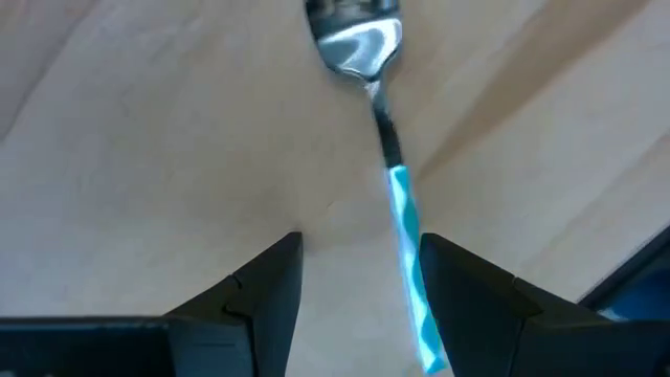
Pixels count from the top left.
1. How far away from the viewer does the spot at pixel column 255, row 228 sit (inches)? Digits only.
4.4
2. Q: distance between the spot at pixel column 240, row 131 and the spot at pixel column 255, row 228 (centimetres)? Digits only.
3.3
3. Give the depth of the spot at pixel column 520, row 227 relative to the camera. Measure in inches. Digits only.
5.7
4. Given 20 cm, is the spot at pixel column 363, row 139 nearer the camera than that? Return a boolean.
True
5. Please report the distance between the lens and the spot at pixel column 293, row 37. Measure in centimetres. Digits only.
8.8
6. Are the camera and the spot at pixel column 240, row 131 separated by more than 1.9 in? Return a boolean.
True
